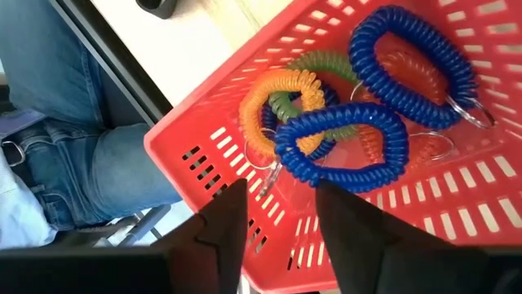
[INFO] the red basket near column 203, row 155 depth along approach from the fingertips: 1.9 in
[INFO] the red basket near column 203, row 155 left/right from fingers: 1.7 in left
